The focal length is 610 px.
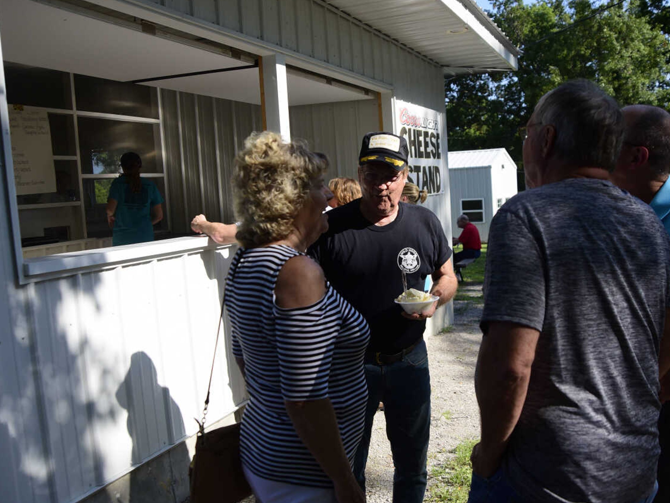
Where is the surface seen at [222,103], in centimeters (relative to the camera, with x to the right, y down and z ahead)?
(-148, -197, 825)

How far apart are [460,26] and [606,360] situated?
224 inches

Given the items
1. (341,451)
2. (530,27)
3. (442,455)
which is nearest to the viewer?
(341,451)

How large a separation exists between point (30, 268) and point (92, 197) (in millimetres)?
4087

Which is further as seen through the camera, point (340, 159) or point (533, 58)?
point (533, 58)

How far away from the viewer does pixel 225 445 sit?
2064 mm

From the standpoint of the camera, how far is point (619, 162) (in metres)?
2.11

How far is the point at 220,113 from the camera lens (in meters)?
8.21

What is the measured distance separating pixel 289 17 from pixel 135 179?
6.41 feet

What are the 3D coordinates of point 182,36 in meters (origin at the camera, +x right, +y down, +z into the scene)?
(-1.01, -1.44, 4.16)

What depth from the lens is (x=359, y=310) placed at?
9.61ft

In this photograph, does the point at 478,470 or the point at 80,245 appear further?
the point at 80,245

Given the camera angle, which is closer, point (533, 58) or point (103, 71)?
point (103, 71)

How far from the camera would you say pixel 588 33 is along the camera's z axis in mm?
24284

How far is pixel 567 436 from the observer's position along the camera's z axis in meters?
1.41

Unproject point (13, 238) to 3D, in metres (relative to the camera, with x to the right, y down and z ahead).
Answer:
(-1.43, -0.06, 2.83)

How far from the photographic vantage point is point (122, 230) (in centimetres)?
567

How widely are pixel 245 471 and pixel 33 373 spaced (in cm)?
147

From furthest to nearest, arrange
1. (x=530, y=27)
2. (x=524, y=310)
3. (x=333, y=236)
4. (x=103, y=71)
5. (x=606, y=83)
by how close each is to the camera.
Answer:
(x=530, y=27)
(x=606, y=83)
(x=103, y=71)
(x=333, y=236)
(x=524, y=310)

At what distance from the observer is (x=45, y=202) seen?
244 inches

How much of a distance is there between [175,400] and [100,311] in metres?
0.89

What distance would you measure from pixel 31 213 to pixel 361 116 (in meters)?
3.81

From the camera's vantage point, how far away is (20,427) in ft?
9.29
